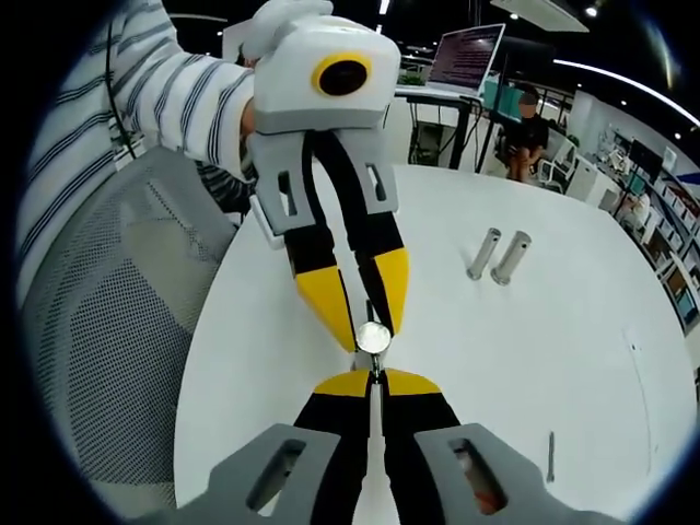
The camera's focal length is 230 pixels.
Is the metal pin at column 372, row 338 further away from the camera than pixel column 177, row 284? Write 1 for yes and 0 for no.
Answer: 0
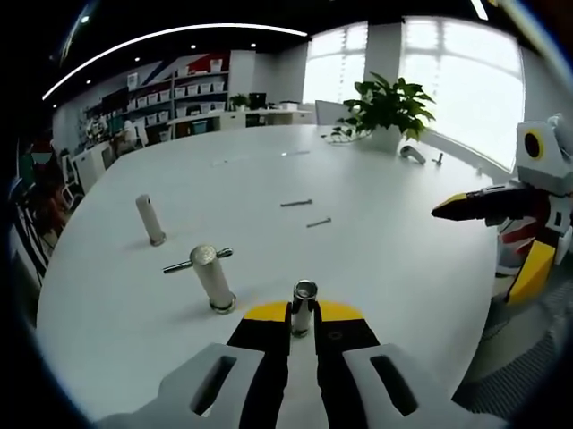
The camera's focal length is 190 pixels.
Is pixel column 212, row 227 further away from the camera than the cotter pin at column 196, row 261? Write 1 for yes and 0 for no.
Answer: 1
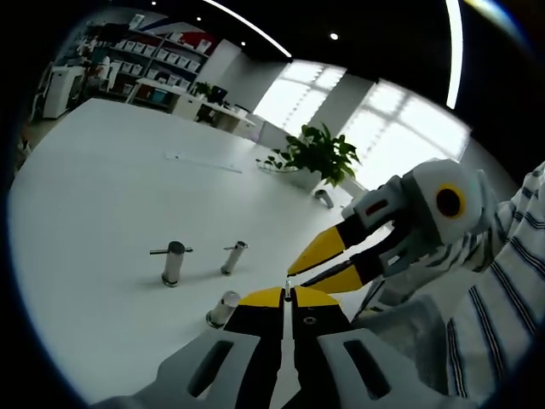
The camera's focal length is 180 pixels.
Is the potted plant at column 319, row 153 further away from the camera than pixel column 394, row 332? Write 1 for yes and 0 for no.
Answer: 1
